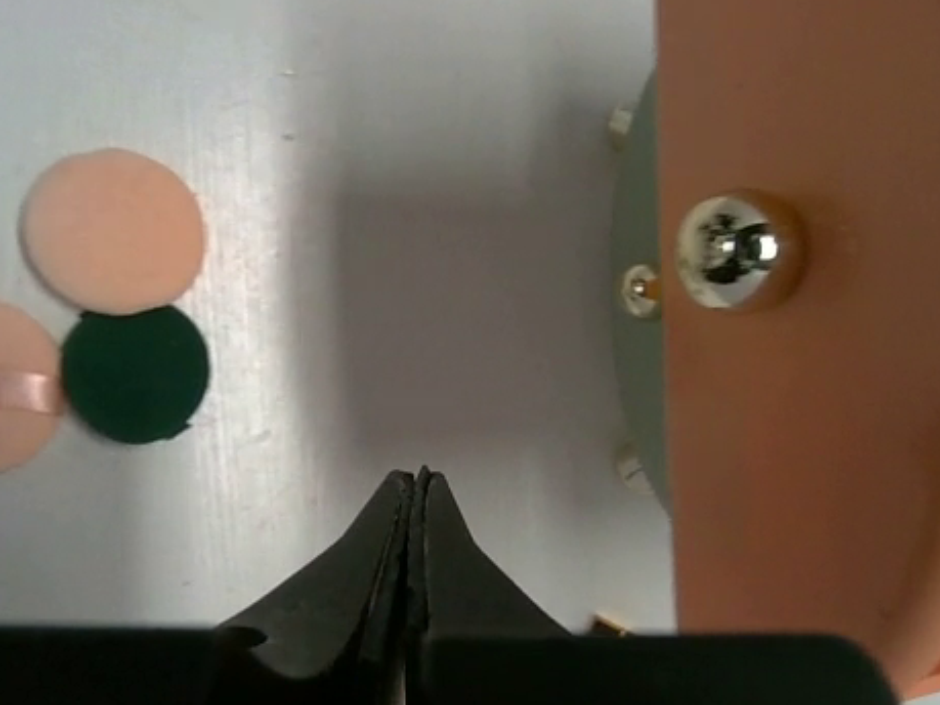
The plain pink disc seen at [113, 234] to the dark green disc seen at [136, 369], how far? Use cm. Digits only. Answer: 4.8
To pick up the dark green disc seen at [136, 369], how wide is it across? Use cm. Digits only. Answer: 4.9
How far should the jaws open to grab the plain pink disc seen at [113, 234]? Use cm. Digits only. Answer: 5.9
